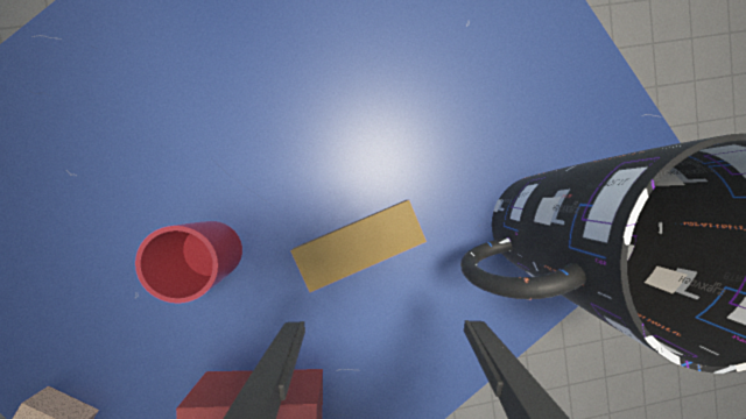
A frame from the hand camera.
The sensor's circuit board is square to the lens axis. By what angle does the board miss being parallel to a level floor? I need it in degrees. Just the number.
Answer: 6
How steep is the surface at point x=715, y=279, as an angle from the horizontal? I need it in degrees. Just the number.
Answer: 86
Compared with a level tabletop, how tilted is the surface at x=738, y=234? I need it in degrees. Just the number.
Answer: 87
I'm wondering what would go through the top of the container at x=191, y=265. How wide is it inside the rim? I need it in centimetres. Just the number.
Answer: 4.1
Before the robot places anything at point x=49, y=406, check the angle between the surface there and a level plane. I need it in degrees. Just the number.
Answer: 90
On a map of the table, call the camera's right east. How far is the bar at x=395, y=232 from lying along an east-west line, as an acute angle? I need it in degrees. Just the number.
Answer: 23
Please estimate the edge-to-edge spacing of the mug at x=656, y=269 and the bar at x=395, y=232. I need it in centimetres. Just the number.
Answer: 2.9
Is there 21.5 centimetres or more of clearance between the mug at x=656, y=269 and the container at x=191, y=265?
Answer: no
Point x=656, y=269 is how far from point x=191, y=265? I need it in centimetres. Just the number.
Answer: 30.8
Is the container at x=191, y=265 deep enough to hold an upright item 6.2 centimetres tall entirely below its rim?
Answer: no
